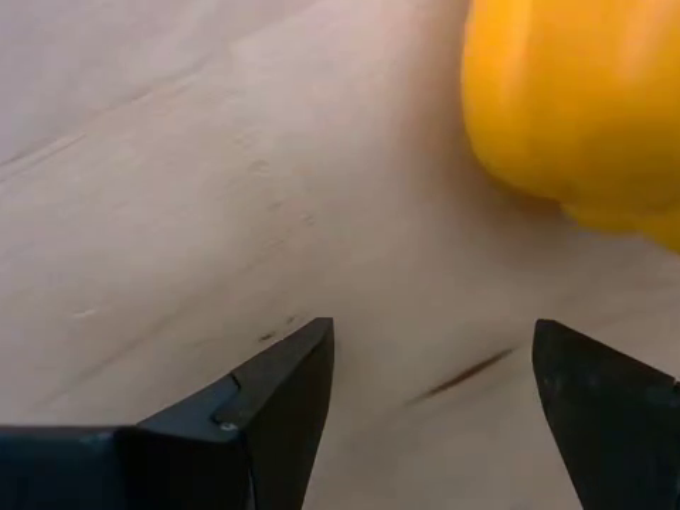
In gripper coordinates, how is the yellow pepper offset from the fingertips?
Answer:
The yellow pepper is 32 mm right, 54 mm up and 22 mm back.
